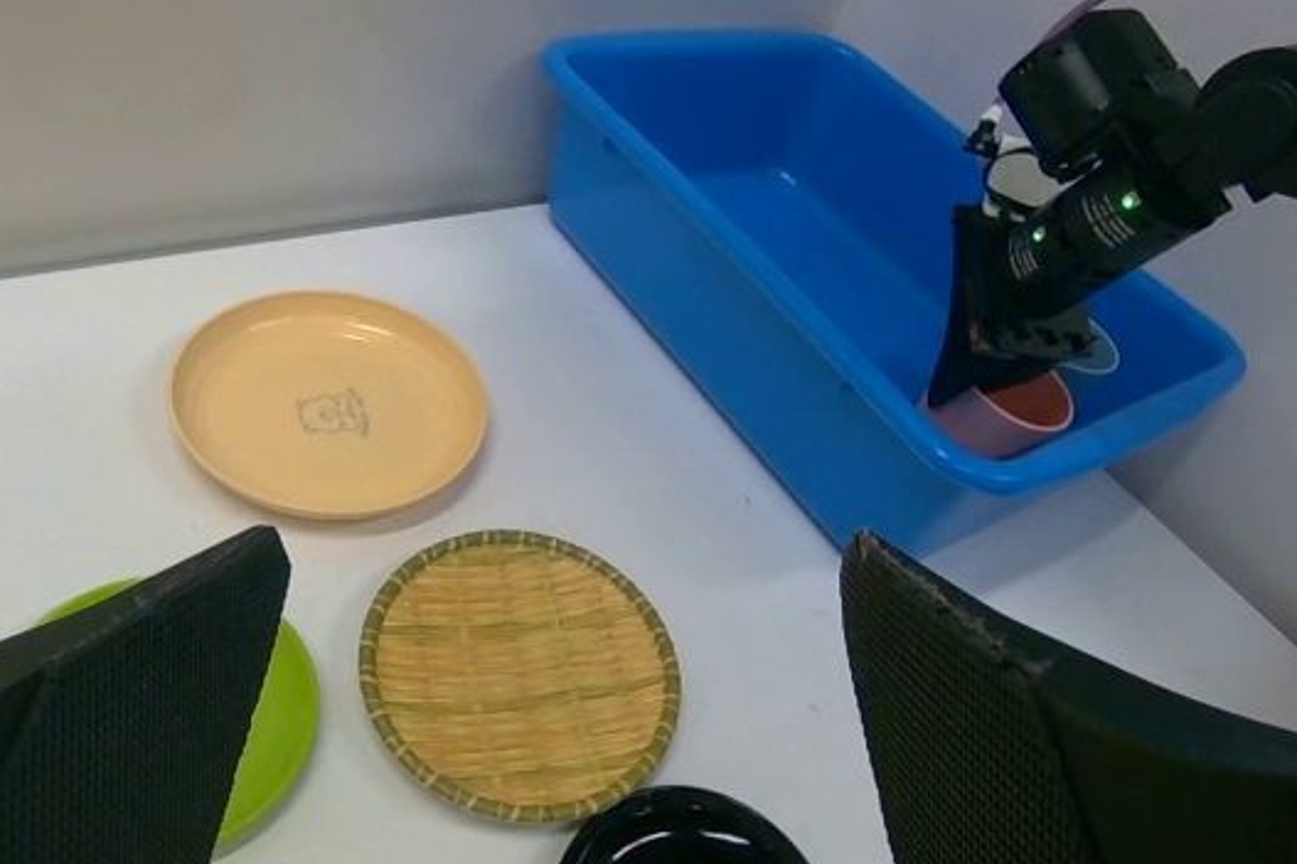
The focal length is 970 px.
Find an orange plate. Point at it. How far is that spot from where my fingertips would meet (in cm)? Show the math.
Where the fingertips would meet: pixel (556, 546), depth: about 14.9 cm
Orange plate: pixel (331, 404), depth: about 63.6 cm
Ahead = object depth - fingertip depth = 63.6 - 14.9 = 48.7 cm
Right of the fingertips: about -16.8 cm
Down from the fingertips: about -3.8 cm
Straight-line distance = sqrt(ahead^2 + right^2 + down^2) = sqrt(48.7^2 + (-16.8)^2 + (-3.8)^2) = 51.7 cm
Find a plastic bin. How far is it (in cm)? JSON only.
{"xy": [751, 183], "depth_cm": 99.6}
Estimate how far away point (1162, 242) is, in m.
0.483
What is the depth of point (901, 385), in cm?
82.7
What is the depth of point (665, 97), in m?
0.866
